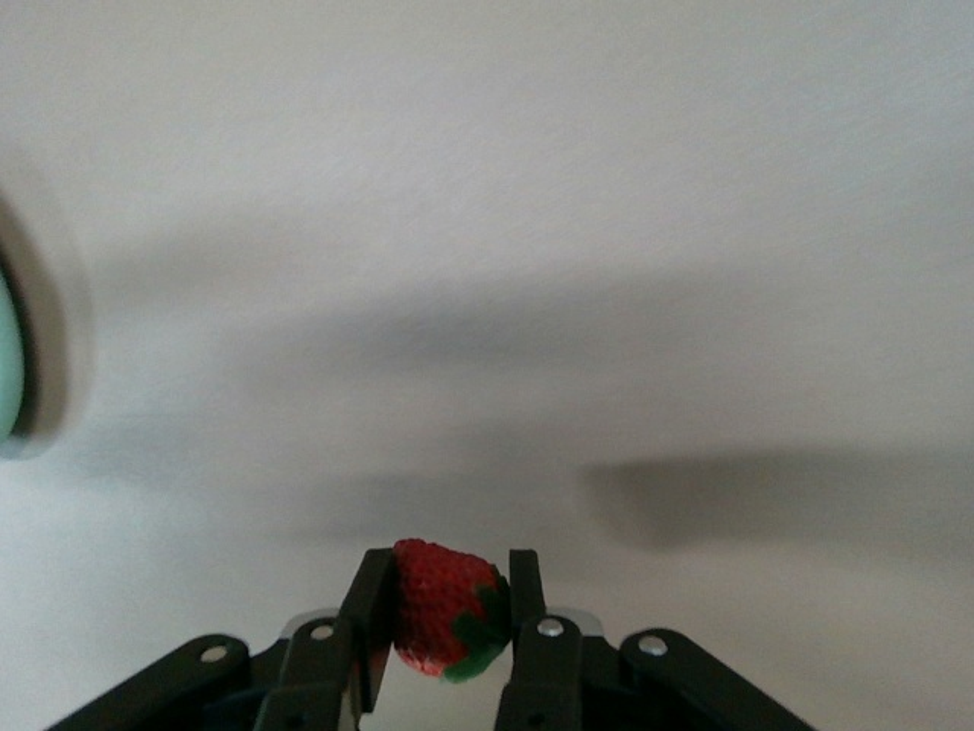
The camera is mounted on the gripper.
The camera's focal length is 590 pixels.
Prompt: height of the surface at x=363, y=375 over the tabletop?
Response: 0.0 cm

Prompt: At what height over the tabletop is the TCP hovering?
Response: 6.3 cm

